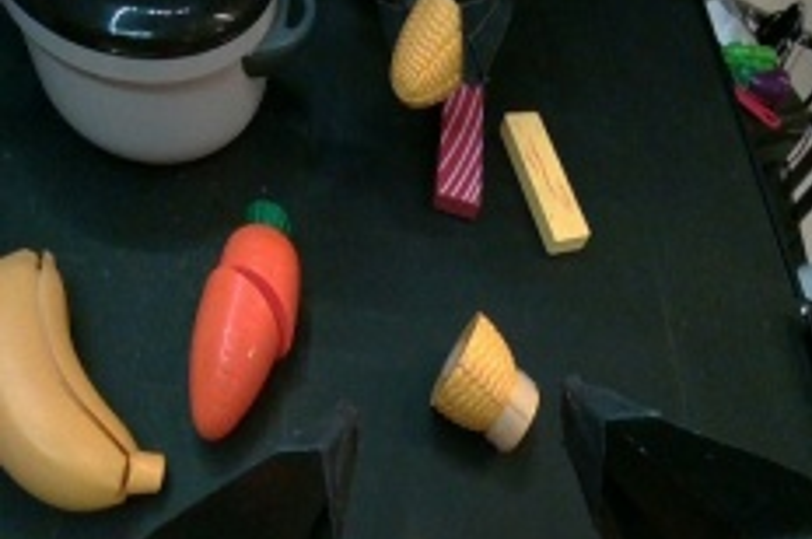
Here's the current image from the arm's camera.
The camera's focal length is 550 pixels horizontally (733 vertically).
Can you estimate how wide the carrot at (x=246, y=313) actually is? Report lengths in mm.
36 millimetres

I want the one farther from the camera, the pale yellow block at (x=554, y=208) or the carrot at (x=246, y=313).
The pale yellow block

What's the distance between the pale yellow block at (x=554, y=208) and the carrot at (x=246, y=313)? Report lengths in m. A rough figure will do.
0.17 metres

